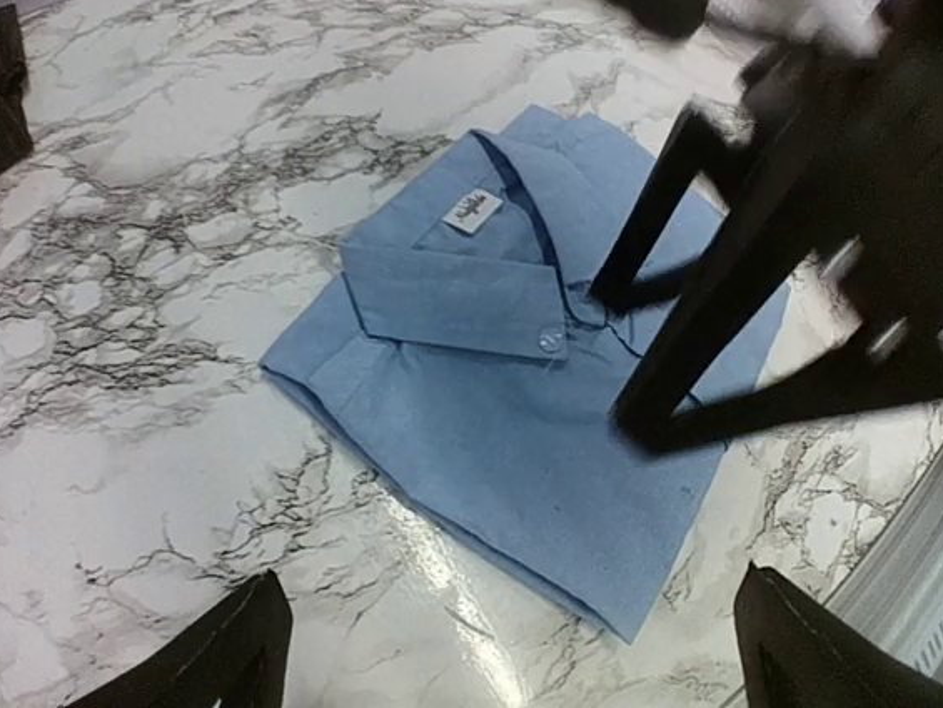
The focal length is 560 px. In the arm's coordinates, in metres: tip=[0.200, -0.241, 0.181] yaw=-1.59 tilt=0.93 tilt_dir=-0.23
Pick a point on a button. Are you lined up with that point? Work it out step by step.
Button: at (551, 339)
Going straight down, the gripper lands at: (420, 596)
Error right in the image ≈ 0.057 m
Error up in the image ≈ 0.122 m
Image right, in the arm's axes = (cos(yaw), sin(yaw)) = (cos(-1.59), sin(-1.59)) = (-0.019, -1.000)
Image up, in the arm's axes = (-sin(yaw), cos(yaw)) = (1.000, -0.019)
Move = error right × image right + error up × image up = 0.057 × (-0.019, -1.000) + 0.122 × (1.000, -0.019) = (0.121, -0.059) m
New position = tip + move = (0.200, -0.241) + (0.121, -0.059) = (0.321, -0.300) m
Distance to move = √(0.121² + (-0.059)²) = 0.135 m
Lined up (within 0.02 m)? 0.135 ≥ 0.02, so no
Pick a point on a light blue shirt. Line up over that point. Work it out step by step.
Light blue shirt: at (458, 356)
Going straight down, the gripper lands at: (420, 596)
Error right in the image ≈ 0.012 m
Error up in the image ≈ 0.112 m
Image right, in the arm's axes = (cos(yaw), sin(yaw)) = (cos(-1.59), sin(-1.59)) = (-0.019, -1.000)
Image up, in the arm's axes = (-sin(yaw), cos(yaw)) = (1.000, -0.019)
Move = error right × image right + error up × image up = 0.012 × (-0.019, -1.000) + 0.112 × (1.000, -0.019) = (0.112, -0.014) m
New position = tip + move = (0.200, -0.241) + (0.112, -0.014) = (0.312, -0.255) m
Distance to move = √(0.112² + (-0.014)²) = 0.113 m
Lined up already (within 0.02 m)? 0.113 ≥ 0.02, so no
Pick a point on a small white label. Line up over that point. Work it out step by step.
Small white label: at (473, 211)
Going straight down, the gripper lands at: (420, 596)
Error right in the image ≈ 0.016 m
Error up in the image ≈ 0.194 m
Image right, in the arm's axes = (cos(yaw), sin(yaw)) = (cos(-1.59), sin(-1.59)) = (-0.019, -1.000)
Image up, in the arm's axes = (-sin(yaw), cos(yaw)) = (1.000, -0.019)
Move = error right × image right + error up × image up = 0.016 × (-0.019, -1.000) + 0.194 × (1.000, -0.019) = (0.194, -0.020) m
New position = tip + move = (0.200, -0.241) + (0.194, -0.020) = (0.394, -0.261) m
Distance to move = √(0.194² + (-0.020)²) = 0.195 m
Lined up already (within 0.02 m)? 0.195 ≥ 0.02, so no
